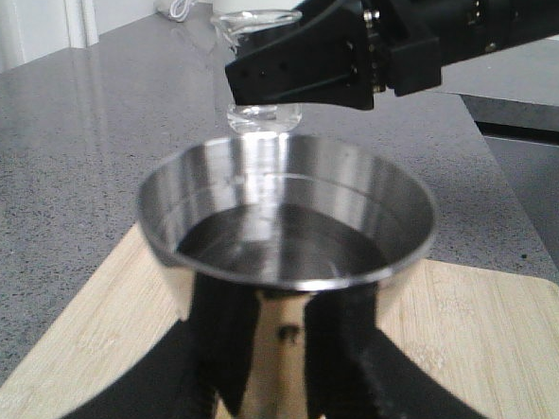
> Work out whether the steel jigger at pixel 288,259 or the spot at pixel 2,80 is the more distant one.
The spot at pixel 2,80.
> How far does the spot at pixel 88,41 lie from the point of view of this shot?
78.5 cm.
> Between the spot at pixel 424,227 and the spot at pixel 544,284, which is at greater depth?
The spot at pixel 544,284.
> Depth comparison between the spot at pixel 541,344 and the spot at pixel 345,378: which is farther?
The spot at pixel 541,344.
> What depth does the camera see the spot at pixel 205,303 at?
6.3 cm.
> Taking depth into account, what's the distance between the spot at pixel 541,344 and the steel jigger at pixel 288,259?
22.0 cm.
